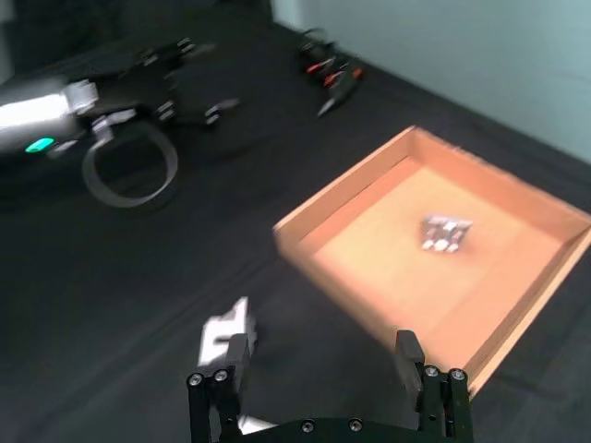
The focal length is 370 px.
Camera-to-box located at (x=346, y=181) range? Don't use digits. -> fourteen inches
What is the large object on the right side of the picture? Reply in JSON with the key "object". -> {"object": "shallow open box"}
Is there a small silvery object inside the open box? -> Yes, a small silvery object is sitting inside the box.
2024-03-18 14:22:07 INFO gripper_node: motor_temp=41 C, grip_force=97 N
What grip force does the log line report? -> 97 N
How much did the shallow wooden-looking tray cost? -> The photo can't show what the tray cost.
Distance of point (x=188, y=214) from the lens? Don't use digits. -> sixteen inches
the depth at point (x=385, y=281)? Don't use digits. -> thirteen inches
